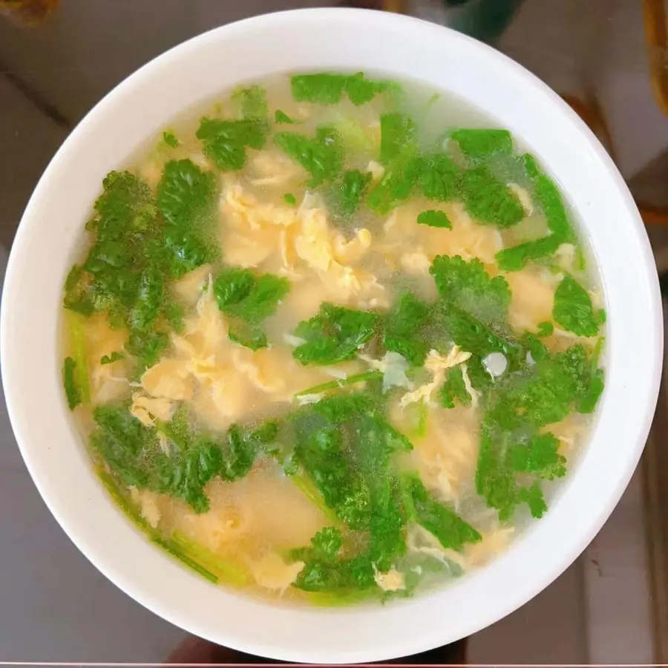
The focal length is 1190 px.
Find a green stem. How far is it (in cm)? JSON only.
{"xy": [149, 529], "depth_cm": 30.8}
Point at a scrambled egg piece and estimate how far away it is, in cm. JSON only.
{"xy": [299, 246], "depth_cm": 31.4}
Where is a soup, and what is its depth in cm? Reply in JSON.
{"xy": [333, 340], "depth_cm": 31.1}
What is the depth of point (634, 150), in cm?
33.0
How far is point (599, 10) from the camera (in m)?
0.333
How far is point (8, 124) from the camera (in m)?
0.329
